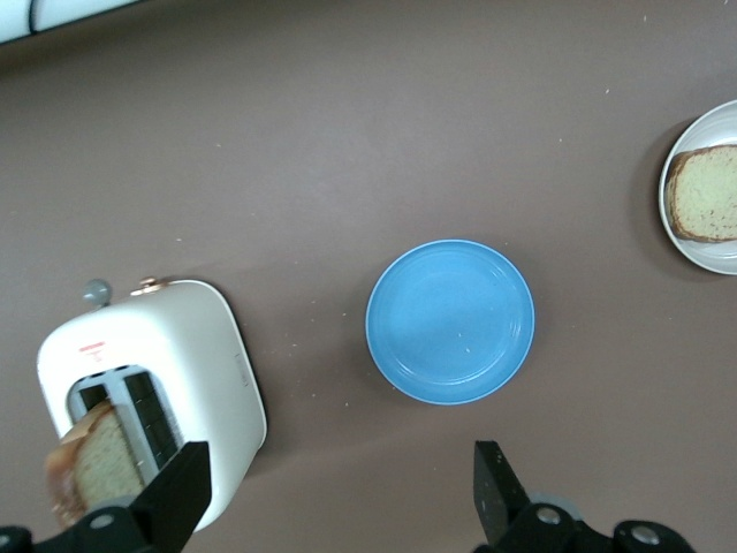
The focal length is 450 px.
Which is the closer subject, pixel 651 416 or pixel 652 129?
pixel 652 129

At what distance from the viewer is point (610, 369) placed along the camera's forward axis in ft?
1.822

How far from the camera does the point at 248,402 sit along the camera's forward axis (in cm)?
50.1

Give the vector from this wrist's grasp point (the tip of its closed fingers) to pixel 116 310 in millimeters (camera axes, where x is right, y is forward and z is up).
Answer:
(-213, 223, 37)

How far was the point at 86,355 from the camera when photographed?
0.380 meters

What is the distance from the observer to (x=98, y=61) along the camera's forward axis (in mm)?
502

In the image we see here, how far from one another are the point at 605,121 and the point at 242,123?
0.421m

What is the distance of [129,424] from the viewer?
1.305ft

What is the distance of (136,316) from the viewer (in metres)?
0.385

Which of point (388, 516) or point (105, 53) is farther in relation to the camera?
point (388, 516)

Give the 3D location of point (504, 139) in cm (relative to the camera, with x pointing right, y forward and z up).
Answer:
(15.4, 51.8, 16.5)

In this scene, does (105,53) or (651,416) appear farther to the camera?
(651,416)

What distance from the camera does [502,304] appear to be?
53.3 cm

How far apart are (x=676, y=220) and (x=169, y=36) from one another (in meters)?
0.615

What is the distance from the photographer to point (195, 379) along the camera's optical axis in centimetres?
40.3

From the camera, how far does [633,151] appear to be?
0.520 meters

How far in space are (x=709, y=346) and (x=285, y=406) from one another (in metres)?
0.536

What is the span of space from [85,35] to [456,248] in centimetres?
48.3

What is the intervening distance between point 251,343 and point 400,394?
0.638 feet

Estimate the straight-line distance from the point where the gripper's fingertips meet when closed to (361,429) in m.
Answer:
0.418

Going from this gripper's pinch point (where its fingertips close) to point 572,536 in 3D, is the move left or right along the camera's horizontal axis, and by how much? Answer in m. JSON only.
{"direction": "right", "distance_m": 0.054}

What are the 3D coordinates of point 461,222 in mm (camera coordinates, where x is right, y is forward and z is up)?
(105, 530, 69)

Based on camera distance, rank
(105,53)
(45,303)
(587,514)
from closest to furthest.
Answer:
(105,53) → (45,303) → (587,514)

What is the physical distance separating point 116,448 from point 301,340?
0.224m

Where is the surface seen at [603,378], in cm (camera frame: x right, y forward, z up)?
(29.1, 55.7, -12.2)

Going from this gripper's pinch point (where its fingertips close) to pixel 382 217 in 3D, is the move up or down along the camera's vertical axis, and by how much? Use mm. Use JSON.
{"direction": "up", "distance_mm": 138}

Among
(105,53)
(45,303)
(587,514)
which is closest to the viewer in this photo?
(105,53)
